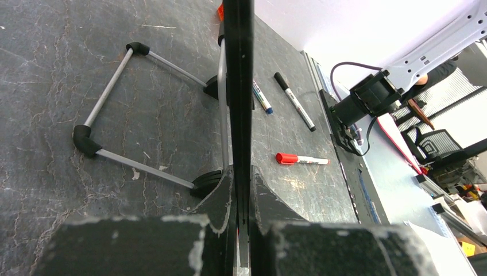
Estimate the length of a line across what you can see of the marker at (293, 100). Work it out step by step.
Physical size ≈ 14.2 cm
Edges: (275, 73), (314, 130)
Size in the image = √((314 − 275)² + (130 − 73)²) = 69 px
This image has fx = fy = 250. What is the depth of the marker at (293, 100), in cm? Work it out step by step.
Distance from the camera = focal length × physical size / size in the image = 250 × 14.2 / 69 = 51.4 cm
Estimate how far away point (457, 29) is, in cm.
43.5
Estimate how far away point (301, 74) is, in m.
0.650
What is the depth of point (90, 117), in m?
0.201
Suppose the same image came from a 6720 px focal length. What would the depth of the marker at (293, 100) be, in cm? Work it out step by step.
Distance from the camera = focal length × physical size / size in the image = 6720 × 14.2 / 69 = 1383.0 cm
